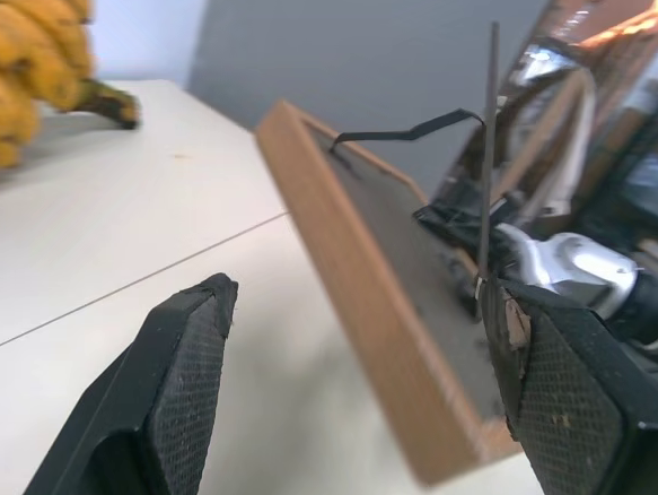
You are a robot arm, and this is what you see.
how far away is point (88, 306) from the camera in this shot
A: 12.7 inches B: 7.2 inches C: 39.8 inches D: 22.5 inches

A

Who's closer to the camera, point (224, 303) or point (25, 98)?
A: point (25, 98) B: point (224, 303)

B

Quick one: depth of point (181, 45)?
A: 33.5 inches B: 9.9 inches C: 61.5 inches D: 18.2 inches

A

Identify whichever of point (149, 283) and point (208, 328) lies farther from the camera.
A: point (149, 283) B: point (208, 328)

A

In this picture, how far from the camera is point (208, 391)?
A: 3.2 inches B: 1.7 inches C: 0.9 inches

A

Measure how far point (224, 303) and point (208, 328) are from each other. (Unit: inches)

0.5 inches

